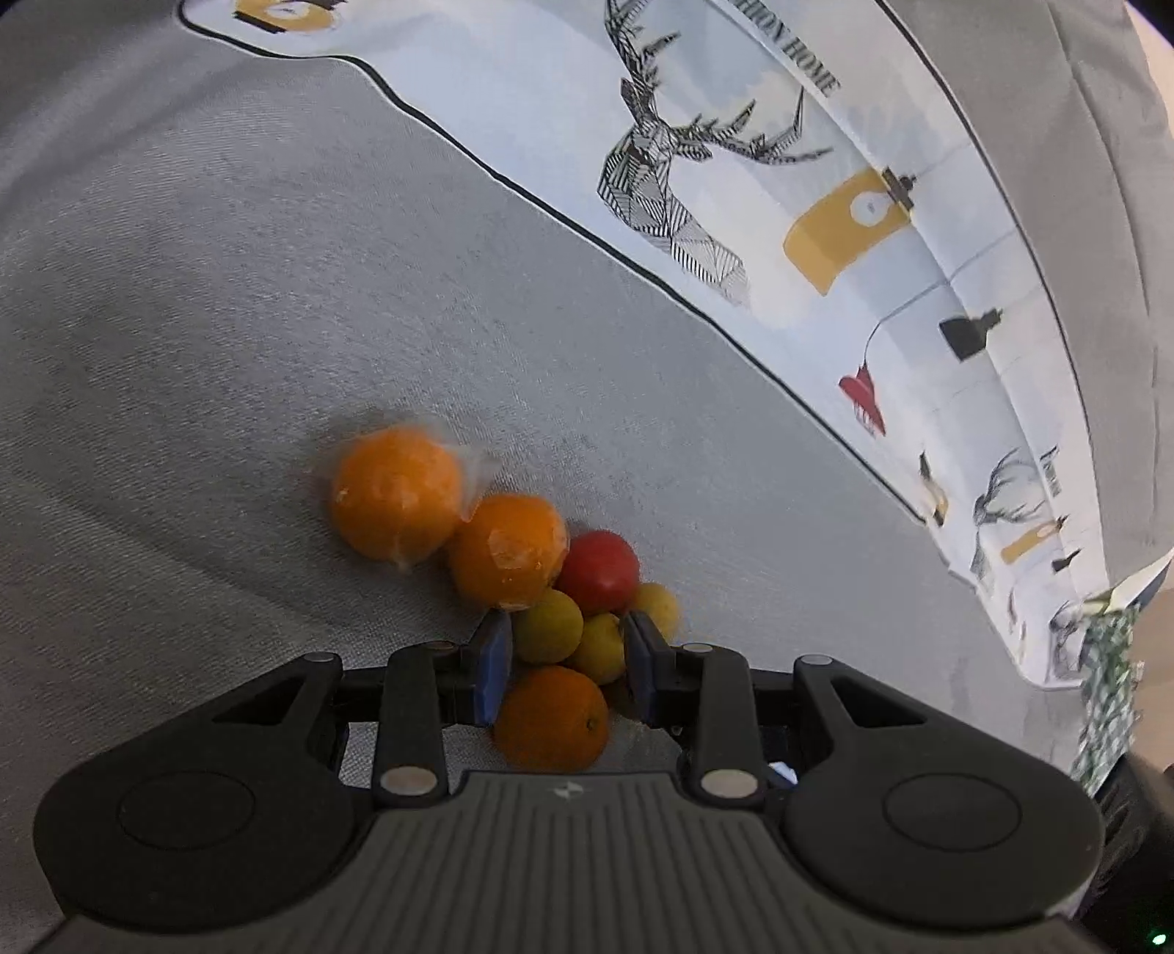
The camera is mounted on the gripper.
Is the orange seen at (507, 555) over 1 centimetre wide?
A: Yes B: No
A
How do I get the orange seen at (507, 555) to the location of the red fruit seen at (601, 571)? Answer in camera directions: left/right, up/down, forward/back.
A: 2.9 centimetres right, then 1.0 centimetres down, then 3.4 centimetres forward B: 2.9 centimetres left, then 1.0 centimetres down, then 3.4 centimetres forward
A
